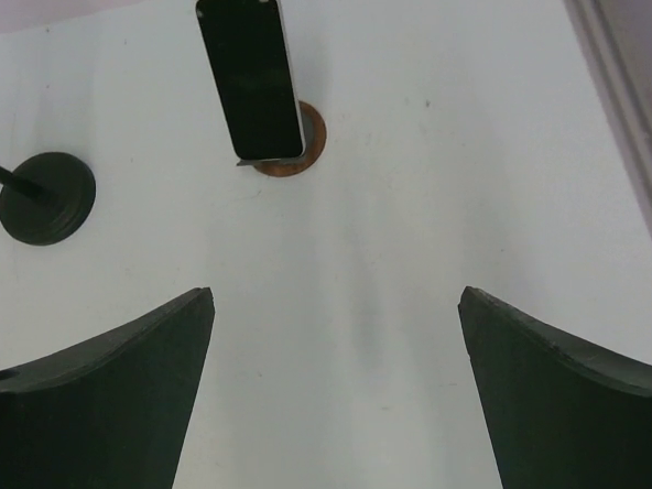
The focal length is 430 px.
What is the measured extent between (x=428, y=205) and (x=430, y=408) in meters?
0.19

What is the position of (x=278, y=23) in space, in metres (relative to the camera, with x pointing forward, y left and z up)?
(0.341, 0.038, 0.175)

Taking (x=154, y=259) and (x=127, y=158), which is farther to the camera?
(x=127, y=158)

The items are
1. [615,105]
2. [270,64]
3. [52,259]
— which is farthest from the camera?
[52,259]

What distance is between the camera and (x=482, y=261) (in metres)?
0.41

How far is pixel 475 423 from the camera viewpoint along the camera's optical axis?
0.37 metres

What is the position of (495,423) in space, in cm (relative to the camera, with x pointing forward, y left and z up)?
(11.7, -4.7, -5.0)

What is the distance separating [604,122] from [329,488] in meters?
0.44

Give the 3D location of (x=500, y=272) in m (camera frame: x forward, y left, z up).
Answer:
(0.400, -0.164, -0.026)

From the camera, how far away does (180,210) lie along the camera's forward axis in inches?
18.66

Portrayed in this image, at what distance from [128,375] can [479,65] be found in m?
0.48

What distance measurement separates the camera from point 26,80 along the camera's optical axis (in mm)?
558

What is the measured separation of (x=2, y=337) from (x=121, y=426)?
487mm

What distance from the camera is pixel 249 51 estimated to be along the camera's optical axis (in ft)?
1.18

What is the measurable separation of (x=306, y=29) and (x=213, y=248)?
28.4cm

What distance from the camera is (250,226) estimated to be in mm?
456

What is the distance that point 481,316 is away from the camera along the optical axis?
5.00 inches

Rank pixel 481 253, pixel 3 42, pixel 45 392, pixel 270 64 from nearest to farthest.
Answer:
pixel 45 392, pixel 270 64, pixel 481 253, pixel 3 42

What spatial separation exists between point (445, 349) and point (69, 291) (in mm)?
396

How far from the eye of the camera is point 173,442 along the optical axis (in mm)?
116

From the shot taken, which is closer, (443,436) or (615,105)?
(443,436)

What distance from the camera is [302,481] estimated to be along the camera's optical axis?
38.0 cm

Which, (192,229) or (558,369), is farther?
(192,229)
